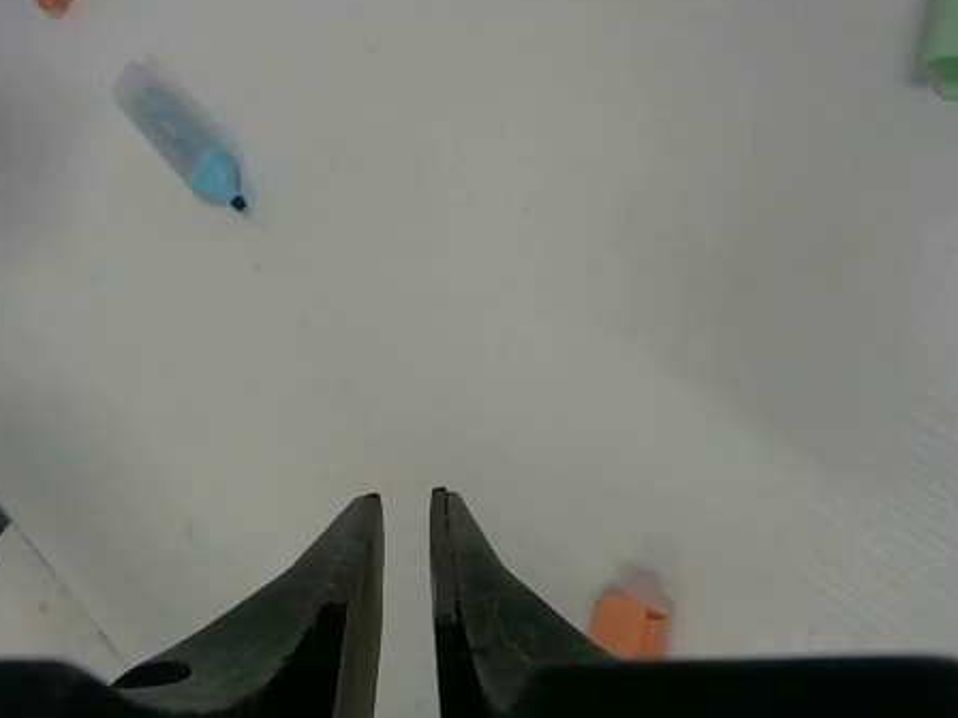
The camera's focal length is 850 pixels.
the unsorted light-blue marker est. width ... 2.7 cm.
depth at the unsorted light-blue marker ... 37.5 cm.
